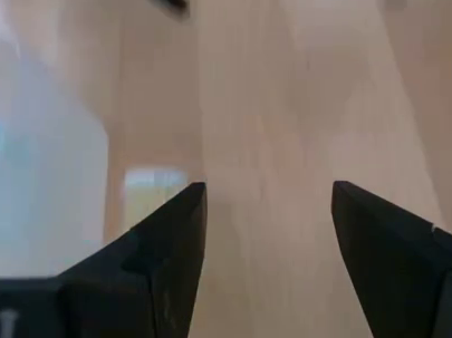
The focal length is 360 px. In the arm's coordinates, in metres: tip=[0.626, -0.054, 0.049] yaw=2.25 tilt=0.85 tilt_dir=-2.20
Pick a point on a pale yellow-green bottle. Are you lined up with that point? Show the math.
Pale yellow-green bottle: at (154, 192)
Where the gripper would land, going straight down: (301, 229)
Offset right in the image: about -0.067 m
Offset up in the image: about 0.021 m
Image right, in the arm's axes = (cos(yaw), sin(yaw)) = (cos(2.25), sin(2.25)) = (-0.628, 0.778)
Image up, in the arm's axes = (-sin(yaw), cos(yaw)) = (-0.778, -0.628)
Move = offset right * image right + offset up * image up = -0.067 * (-0.628, 0.778) + 0.021 * (-0.778, -0.628) = (0.026, -0.065) m
Goal = tip + move = (0.626, -0.054) + (0.026, -0.065) = (0.652, -0.119) m
Distance to move = sqrt(0.026^2 + (-0.065)^2) = 0.070 m
Lined up (within 0.02 m)? 0.070 >= 0.02, so no
